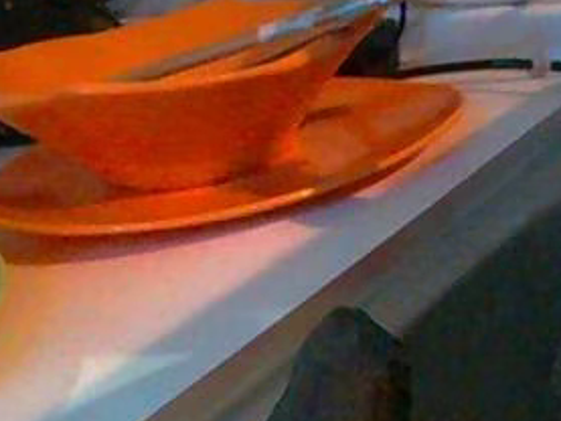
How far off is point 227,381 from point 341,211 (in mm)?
119

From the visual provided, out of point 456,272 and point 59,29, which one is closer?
point 456,272

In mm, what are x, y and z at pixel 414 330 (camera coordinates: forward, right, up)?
(239, 40, -36)

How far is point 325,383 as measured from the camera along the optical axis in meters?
0.079

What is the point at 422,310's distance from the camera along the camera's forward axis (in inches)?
9.70

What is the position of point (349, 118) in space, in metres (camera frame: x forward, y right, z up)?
(0.406, 0.034, 0.045)

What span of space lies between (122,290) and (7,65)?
16.9cm

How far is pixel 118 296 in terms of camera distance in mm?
293

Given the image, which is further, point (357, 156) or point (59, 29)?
point (59, 29)

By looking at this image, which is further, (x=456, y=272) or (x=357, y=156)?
(x=357, y=156)

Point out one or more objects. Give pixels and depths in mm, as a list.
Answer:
- orange bowl (156, 100): 312 mm
- orange plate (258, 193): 347 mm

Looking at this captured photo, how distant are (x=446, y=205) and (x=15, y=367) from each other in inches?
6.31

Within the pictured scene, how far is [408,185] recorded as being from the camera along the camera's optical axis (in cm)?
34.0

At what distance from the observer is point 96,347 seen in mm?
262

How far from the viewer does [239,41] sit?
371 millimetres

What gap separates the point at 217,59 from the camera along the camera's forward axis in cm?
37.2

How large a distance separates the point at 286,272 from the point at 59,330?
0.076m

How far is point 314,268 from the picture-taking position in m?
0.286
